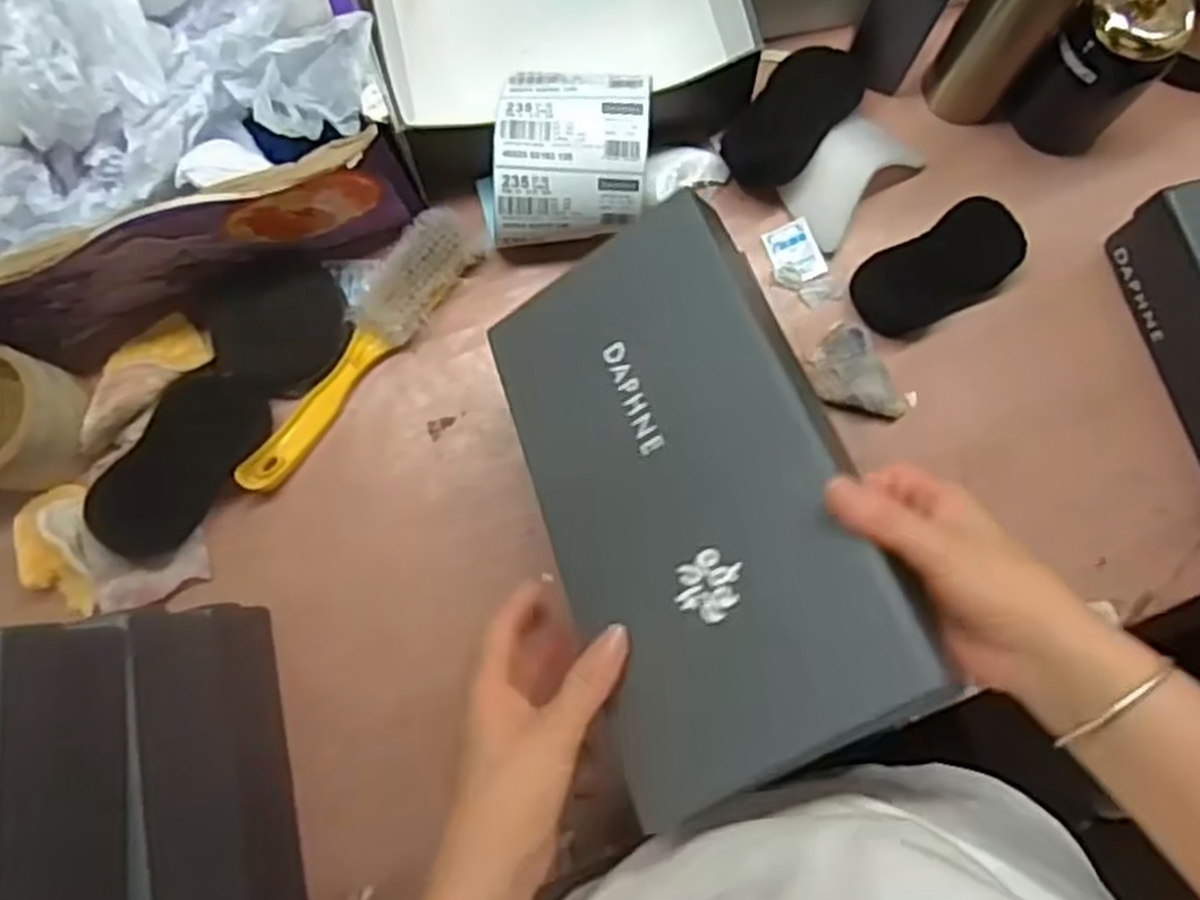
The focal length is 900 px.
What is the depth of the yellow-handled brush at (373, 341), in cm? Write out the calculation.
Opposite edges: (462, 218), (243, 493)
Actual size parallel to the image plane ≈ 24.7 cm
Size in pixels = √((462 − 243)² + (493 − 218)²) = 352 px
Distance = focal length × actual size ÷ size in pixels = 900 × 24.7 ÷ 352 = 63.2 cm
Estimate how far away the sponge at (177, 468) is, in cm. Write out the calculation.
Opposite edges: (246, 380), (107, 552)
Actual size parallel to the image plane ≈ 14.8 cm
Size in pixels = √((246 − 107)² + (552 − 380)²) = 221 px
Distance = focal length × actual size ÷ size in pixels = 900 × 14.8 ÷ 221 = 60.3 cm
